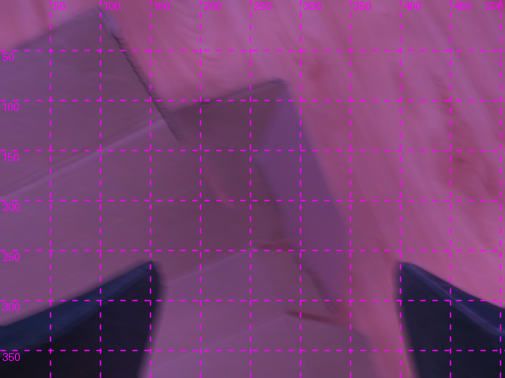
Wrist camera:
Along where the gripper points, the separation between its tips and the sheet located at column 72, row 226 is 42 millimetres.
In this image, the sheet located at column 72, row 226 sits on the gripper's left.
